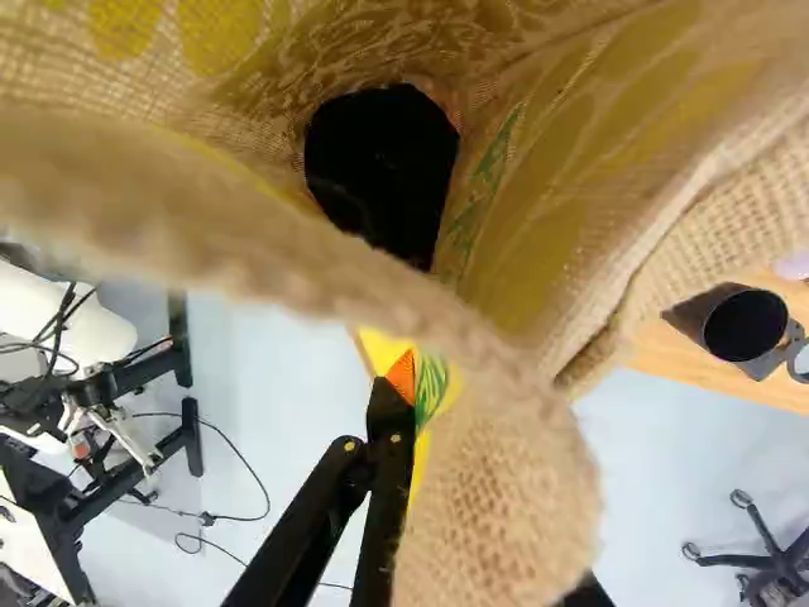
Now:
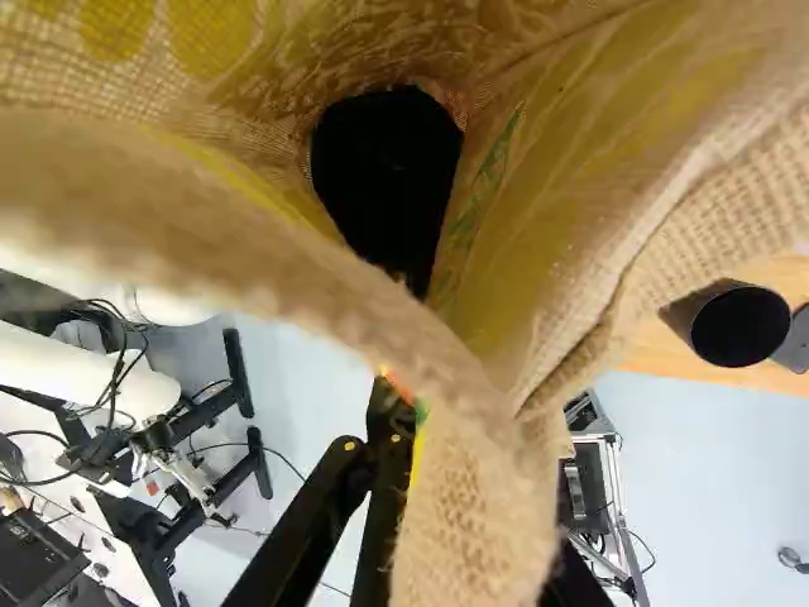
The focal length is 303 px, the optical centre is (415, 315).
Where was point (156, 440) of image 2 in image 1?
[95, 394]
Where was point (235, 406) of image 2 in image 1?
[171, 373]
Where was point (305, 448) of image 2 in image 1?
[245, 426]
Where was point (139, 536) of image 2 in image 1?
[46, 507]
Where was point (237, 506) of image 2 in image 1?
[160, 482]
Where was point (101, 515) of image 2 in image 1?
[4, 480]
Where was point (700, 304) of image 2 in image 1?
[713, 305]
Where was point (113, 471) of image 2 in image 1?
[44, 422]
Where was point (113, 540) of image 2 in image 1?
[14, 509]
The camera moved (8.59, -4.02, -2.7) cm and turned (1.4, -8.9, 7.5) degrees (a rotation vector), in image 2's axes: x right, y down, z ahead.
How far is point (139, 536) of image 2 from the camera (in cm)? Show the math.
Match in image 1: (46, 507)
Lens distortion: too large to triangulate
Estimated depth ≈ 115.9 cm
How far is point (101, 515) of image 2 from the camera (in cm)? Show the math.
Match in image 1: (4, 480)
Lens distortion: too large to triangulate
Estimated depth ≈ 104.8 cm
